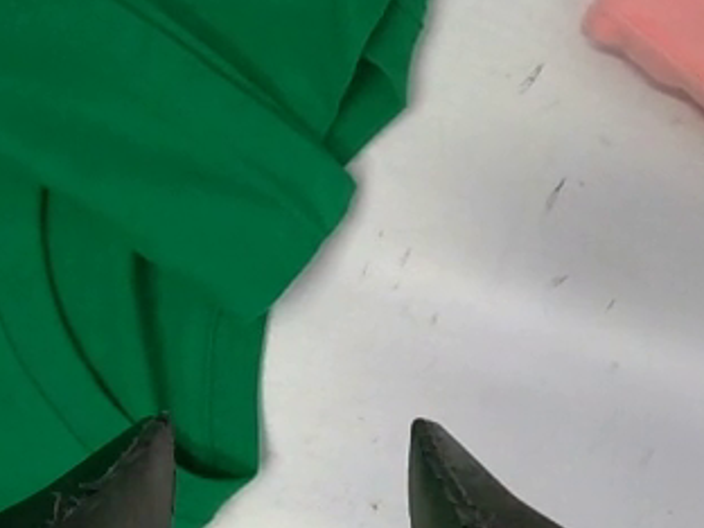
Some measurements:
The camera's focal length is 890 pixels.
Estimate the camera's range to the spot at x=569, y=289. Answer in mm. ~295 millimetres
camera to the table at pixel x=484, y=312 distance pls
Answer in mm. ~294 millimetres
What's the distance to the spot at x=626, y=506 from the camera position? Answer in mm. ~316 millimetres
For this image, is the spot at x=432, y=274 less than 680 millimetres away from the camera? Return a boolean. True
Between the spot at x=95, y=355 and the table at pixel x=484, y=312, how far is it? Answer in mm. ~128 millimetres
Camera distance of the spot at x=583, y=199? Answer in mm. ~288 millimetres
Measure how far the spot at x=626, y=506 and the spot at x=190, y=443 are from each other. Answer in mm. ~157 millimetres
What's the camera depth reading for the spot at x=190, y=443? Answer in mm. ~294 millimetres
